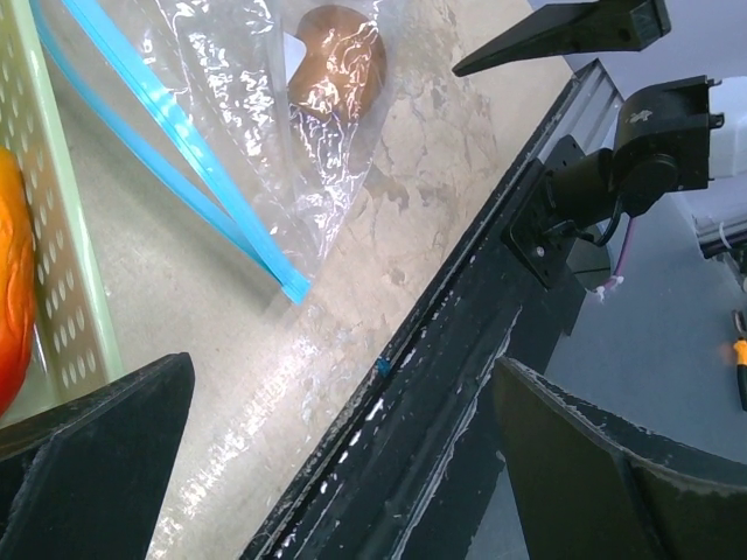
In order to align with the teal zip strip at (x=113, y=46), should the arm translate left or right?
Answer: Left.
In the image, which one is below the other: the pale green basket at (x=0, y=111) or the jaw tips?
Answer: The jaw tips.
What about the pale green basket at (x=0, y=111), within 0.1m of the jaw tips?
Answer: No.
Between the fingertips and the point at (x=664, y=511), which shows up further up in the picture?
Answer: The fingertips.
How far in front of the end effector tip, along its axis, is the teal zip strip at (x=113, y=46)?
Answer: 0.142m.
